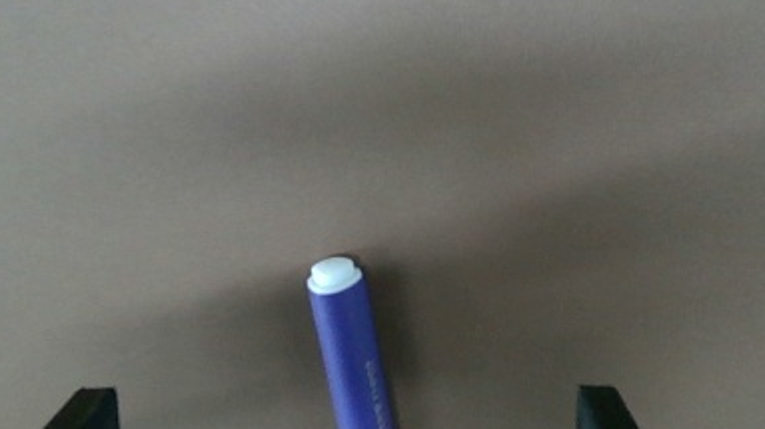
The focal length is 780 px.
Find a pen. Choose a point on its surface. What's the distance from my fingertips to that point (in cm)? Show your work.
Where the fingertips would meet: pixel (349, 404), depth: about 16.4 cm
Pen: pixel (366, 422), depth: about 21.0 cm
Forward = object depth - fingertip depth = 21.0 - 16.4 = 4.6 cm
Right of the fingertips: about 0.2 cm
Down from the fingertips: about 2.2 cm
Total distance = sqrt(forward^2 + right^2 + down^2) = sqrt(4.6^2 + 0.2^2 + 2.2^2) = 5.1 cm
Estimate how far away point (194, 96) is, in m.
0.205
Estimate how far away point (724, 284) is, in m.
0.211
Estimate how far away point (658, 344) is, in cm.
21.5
